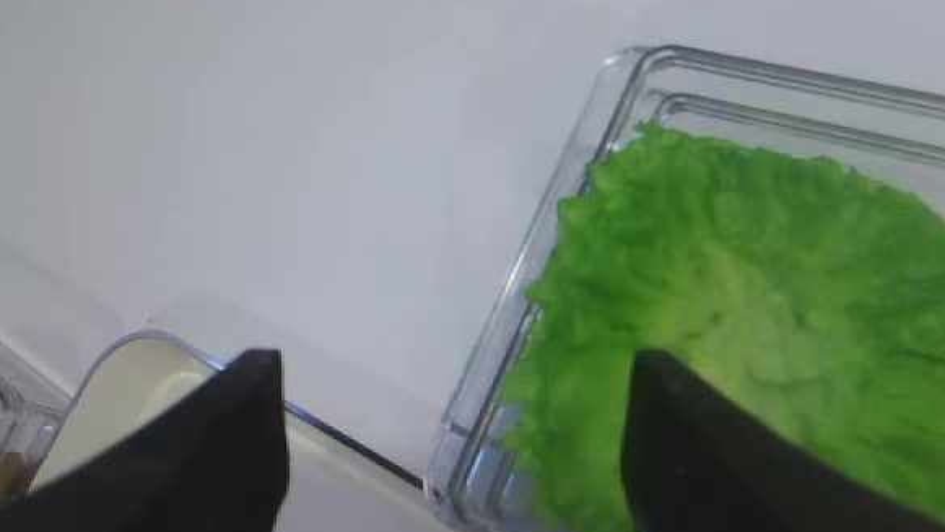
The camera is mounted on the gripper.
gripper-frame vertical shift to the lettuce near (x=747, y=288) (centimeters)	2 down
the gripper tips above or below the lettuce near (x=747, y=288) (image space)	below
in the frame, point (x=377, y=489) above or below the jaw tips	below
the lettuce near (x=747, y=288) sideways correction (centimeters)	8 to the right
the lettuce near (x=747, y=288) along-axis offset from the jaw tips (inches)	3
